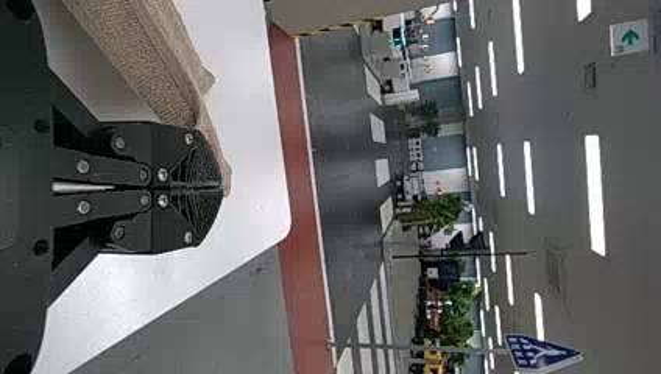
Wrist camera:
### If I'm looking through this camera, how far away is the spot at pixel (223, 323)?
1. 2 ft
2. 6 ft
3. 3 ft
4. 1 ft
2. 6 ft

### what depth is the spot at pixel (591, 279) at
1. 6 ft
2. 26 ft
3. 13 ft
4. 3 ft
3. 13 ft

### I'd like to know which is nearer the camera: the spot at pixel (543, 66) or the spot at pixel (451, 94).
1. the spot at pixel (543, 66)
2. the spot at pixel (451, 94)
1. the spot at pixel (543, 66)

